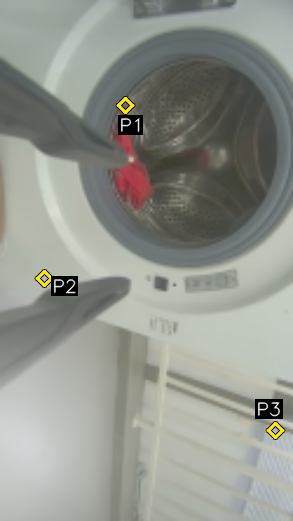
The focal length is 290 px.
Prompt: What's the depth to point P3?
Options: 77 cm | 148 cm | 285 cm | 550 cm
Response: 148 cm

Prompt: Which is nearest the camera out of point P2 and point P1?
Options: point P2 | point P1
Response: point P1

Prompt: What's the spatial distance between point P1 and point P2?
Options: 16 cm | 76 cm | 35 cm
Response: 35 cm

